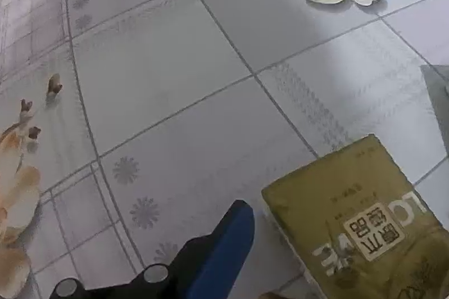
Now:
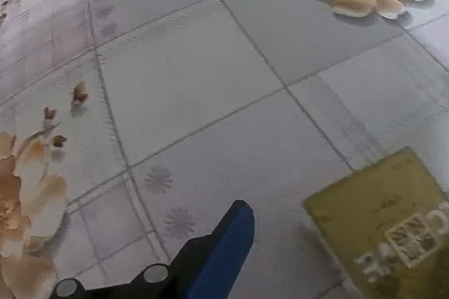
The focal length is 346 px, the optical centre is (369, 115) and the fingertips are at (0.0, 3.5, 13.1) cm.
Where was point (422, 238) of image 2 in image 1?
[383, 230]
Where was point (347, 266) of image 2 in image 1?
[304, 257]
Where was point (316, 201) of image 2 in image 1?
[275, 190]
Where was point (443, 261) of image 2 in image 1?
[406, 254]
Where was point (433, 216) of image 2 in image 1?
[396, 206]
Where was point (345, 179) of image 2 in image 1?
[306, 167]
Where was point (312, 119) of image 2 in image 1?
[279, 107]
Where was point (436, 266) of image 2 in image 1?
[399, 259]
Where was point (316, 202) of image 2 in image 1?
[275, 190]
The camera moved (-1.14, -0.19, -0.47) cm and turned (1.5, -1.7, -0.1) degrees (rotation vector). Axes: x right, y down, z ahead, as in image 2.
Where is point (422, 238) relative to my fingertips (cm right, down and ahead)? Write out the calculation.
Same point in image 1: (383, 230)
Lens distortion: small
Without the rotation = (383, 230) rotated by (-1.5, 1.7, 0.1) degrees = (393, 240)
Shift in x = 393 - 422 = -29 px
Pixels from centre = 393 - 369 = 24 px
Depth = (focal length * move right - pixels from centre * move ahead) / shift = (346 * (-1.14) - 24 * (-0.47)) / (-29) = (-394.44 - (-11.28)) / (-29) = -383.16 / (-29) = 13.2 cm
Right of the camera: about 2.1 cm
Down from the camera: about 5.0 cm
From the fingertips = (right, down, depth) - fingertips = (2.1, 5.0, 13.2) - (0.0, 3.5, 13.1) = (2.1, 1.5, 0.1) cm
Between the fingers? maybe
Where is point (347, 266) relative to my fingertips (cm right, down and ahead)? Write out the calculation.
Same point in image 1: (304, 257)
Lens distortion: too large to triangulate
Depth by eye: about 11.5 cm
Right of the camera: about -0.8 cm
Down from the camera: about 5.4 cm
From the fingertips = (right, down, depth) - fingertips = (-0.8, 5.4, 11.5) - (0.0, 3.5, 13.1) = (-0.8, 1.9, -1.6) cm
Between the fingers? maybe
